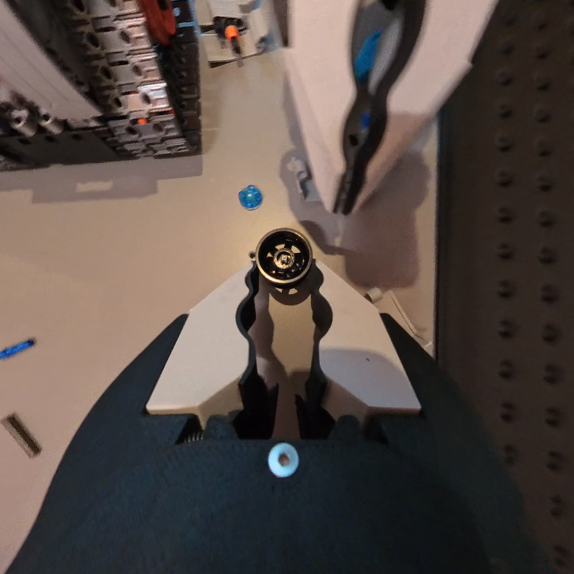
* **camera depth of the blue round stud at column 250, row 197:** 0.167 m
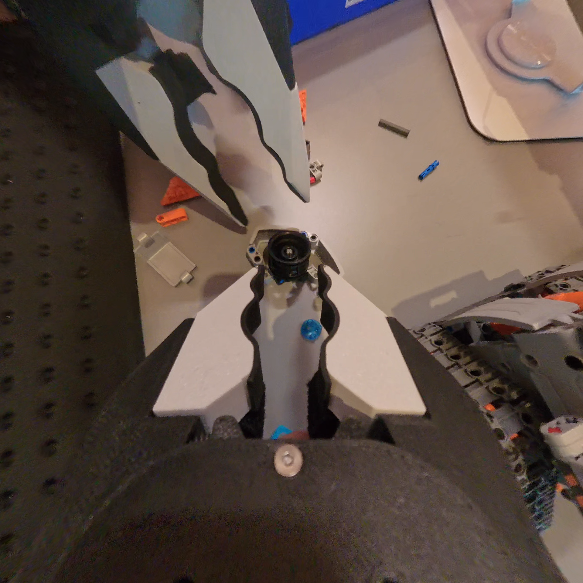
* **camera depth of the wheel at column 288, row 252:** 0.162 m
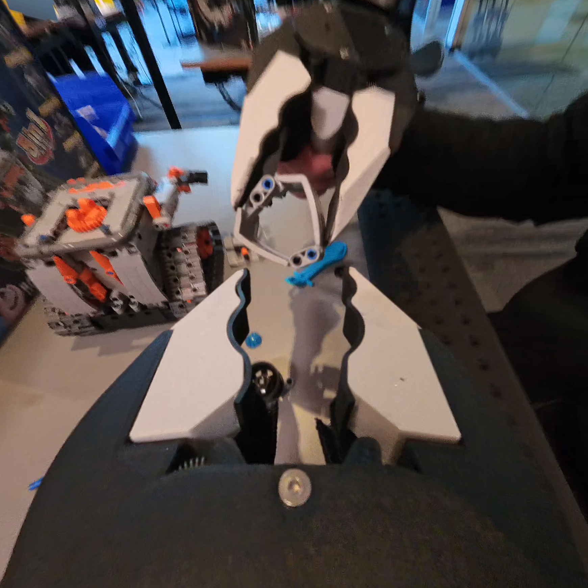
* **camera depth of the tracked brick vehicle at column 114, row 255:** 0.220 m
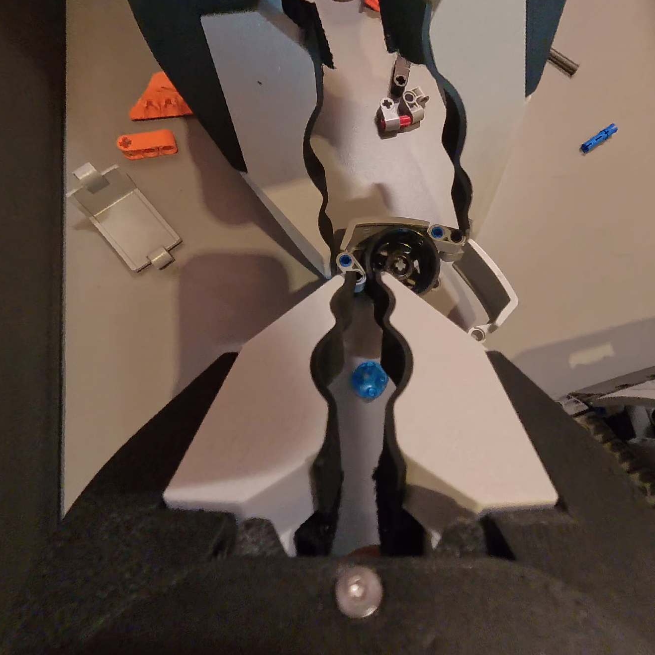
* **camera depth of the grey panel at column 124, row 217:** 0.184 m
